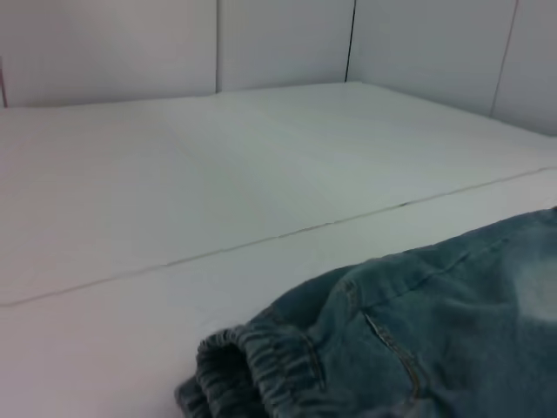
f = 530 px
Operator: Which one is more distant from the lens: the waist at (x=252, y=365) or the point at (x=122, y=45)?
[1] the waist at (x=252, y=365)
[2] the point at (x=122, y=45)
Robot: [2] the point at (x=122, y=45)
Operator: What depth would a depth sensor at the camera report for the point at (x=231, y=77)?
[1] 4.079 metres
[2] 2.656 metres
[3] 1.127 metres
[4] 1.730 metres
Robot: [3] 1.127 metres
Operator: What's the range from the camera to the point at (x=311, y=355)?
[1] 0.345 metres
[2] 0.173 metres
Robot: [1] 0.345 metres
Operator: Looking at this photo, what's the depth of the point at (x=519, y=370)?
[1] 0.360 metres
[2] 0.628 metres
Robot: [1] 0.360 metres
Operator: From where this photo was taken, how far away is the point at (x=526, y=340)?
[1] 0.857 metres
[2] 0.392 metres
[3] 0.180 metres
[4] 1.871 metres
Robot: [2] 0.392 metres
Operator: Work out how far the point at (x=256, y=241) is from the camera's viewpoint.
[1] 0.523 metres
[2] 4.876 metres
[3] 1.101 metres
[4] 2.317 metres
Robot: [1] 0.523 metres
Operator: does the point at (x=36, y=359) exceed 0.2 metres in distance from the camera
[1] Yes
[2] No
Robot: [1] Yes
